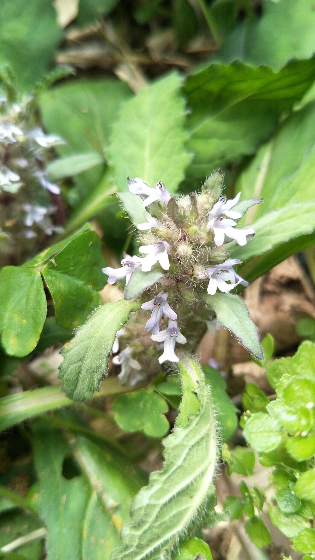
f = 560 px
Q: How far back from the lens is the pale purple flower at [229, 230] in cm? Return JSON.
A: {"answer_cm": 12.0}
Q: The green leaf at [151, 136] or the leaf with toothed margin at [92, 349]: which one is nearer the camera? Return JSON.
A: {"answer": "leaf with toothed margin"}
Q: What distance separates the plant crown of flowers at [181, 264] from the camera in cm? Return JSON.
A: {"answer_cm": 12.6}
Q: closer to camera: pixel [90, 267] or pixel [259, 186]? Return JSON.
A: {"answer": "pixel [90, 267]"}
